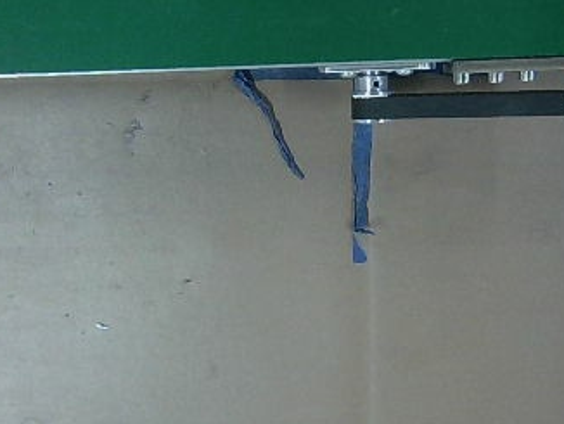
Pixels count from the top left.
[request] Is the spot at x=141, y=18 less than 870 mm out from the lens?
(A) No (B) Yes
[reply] B
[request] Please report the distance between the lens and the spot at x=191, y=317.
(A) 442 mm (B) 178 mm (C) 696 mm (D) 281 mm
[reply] A
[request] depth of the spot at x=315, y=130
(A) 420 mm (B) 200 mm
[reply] A
